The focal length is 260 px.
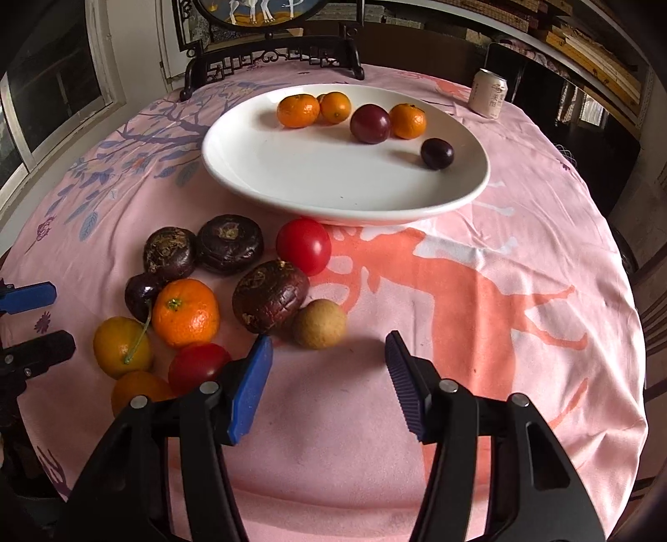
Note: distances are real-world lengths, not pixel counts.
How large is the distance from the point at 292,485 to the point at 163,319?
98 millimetres

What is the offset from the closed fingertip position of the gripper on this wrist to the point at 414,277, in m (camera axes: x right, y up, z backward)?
(0.049, 0.033, -0.020)

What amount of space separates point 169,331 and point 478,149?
0.885 ft

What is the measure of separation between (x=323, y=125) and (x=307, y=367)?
0.240 meters

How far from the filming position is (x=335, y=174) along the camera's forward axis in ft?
0.639

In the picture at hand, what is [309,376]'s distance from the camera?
117mm

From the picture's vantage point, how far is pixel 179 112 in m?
0.339

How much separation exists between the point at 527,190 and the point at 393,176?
162mm

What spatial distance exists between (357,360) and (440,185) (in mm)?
152

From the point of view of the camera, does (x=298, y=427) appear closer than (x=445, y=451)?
No

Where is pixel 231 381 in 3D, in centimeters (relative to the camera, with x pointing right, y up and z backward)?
(-3.5, -3.9, -8.1)

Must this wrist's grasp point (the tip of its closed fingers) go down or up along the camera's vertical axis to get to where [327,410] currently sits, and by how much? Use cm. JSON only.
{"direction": "down", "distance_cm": 2.8}

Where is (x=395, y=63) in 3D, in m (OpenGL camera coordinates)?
(0.289, 0.925, -0.826)

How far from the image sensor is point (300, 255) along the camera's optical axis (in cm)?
13.3

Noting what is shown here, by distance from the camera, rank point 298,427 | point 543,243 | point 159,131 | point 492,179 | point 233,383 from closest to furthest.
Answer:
point 233,383, point 298,427, point 543,243, point 492,179, point 159,131

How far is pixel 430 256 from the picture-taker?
6.21 inches

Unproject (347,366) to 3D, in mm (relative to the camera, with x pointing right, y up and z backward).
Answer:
(8, -46, -120)

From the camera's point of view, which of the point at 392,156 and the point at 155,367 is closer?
the point at 155,367

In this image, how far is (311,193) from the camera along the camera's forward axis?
0.590ft

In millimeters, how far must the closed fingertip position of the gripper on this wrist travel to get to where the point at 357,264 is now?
50

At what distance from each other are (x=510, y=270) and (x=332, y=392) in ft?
0.477

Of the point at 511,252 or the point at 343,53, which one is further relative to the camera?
the point at 343,53

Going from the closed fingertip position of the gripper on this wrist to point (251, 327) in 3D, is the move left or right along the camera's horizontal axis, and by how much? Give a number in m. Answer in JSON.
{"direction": "left", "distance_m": 0.038}

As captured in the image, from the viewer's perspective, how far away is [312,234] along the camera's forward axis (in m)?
0.134

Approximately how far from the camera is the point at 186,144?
0.810ft

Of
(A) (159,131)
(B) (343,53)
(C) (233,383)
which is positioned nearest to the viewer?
(C) (233,383)

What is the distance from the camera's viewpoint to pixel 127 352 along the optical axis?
0.091m
